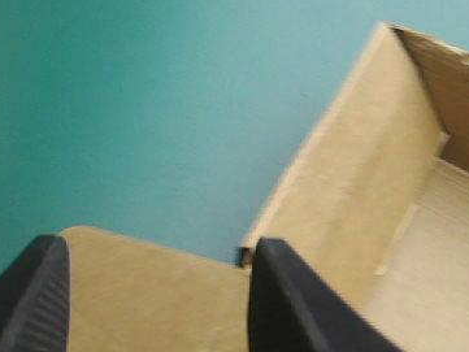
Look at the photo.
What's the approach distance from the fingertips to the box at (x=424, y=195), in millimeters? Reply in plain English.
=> Counting only the direction the gripper points, the box at (x=424, y=195) is ahead of the jaw tips by 288 millimeters.
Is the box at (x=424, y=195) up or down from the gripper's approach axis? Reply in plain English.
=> To aim directly at the box at (x=424, y=195), the end effector must shift, in its own frame, down.
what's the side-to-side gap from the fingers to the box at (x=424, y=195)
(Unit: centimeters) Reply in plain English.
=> Taken left-right from the claw, the box at (x=424, y=195) is located 18.2 centimeters to the right.
